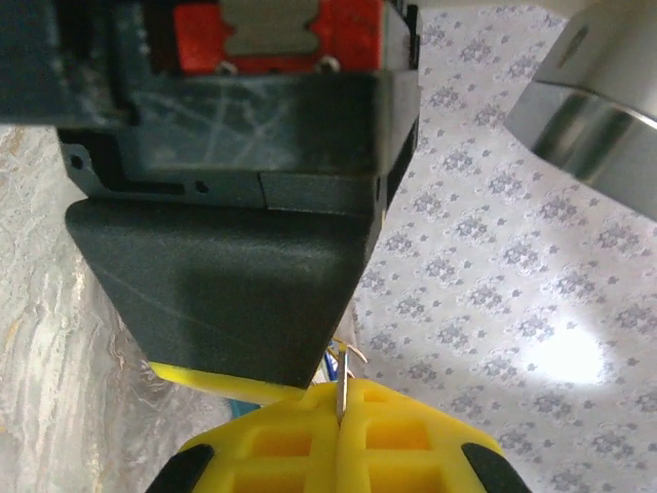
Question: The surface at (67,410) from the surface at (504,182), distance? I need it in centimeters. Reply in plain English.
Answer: The real-world distance between the surface at (67,410) and the surface at (504,182) is approximately 63.7 cm.

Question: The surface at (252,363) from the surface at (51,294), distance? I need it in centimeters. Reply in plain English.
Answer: The real-world distance between the surface at (252,363) and the surface at (51,294) is approximately 30.1 cm.

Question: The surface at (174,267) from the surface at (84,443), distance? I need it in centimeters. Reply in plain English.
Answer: The real-world distance between the surface at (174,267) and the surface at (84,443) is approximately 31.7 cm.

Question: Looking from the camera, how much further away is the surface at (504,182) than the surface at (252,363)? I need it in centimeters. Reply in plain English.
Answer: Along the viewing axis, the surface at (504,182) lies beyond the surface at (252,363) by 56.9 cm.

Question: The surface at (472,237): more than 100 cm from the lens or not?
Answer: No

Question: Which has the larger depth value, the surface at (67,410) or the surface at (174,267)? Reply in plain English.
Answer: Of the two, the surface at (67,410) and the surface at (174,267), the farther is the surface at (67,410).

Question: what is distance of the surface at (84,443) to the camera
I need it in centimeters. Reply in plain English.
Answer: The surface at (84,443) is at a depth of 30.4 cm.

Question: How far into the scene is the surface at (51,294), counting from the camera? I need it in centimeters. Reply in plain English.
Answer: The estimated depth of the surface at (51,294) from the camera is 30.5 cm.

